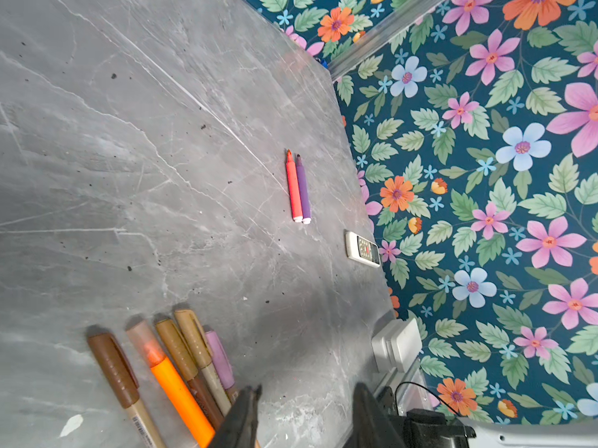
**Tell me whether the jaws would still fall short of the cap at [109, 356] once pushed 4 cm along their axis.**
Yes

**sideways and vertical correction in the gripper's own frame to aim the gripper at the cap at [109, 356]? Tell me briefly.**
Shift 15.1 cm left and 7.6 cm down.

